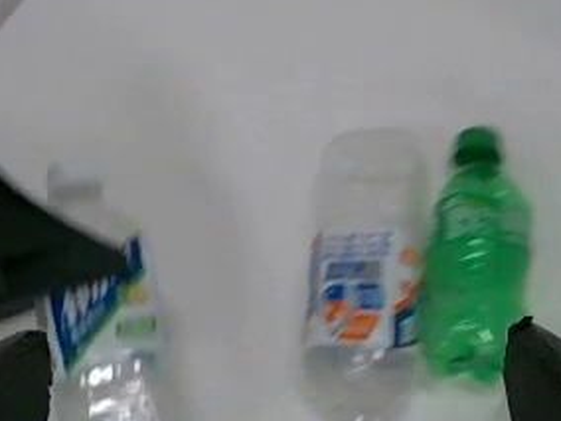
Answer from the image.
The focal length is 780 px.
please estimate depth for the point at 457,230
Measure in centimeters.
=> 43.4
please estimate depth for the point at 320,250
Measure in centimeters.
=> 45.8
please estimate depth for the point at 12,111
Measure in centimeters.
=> 71.2
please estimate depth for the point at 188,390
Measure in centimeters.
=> 52.6
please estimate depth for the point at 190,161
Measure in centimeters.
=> 60.6
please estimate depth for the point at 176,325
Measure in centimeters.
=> 55.2
